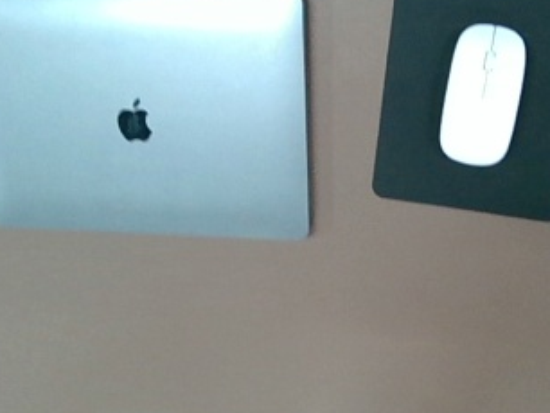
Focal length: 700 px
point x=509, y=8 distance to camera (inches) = 21.0
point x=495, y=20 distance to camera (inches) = 21.2
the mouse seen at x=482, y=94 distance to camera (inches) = 21.0
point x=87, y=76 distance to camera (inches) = 24.9
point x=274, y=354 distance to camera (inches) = 26.6
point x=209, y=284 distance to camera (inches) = 26.4
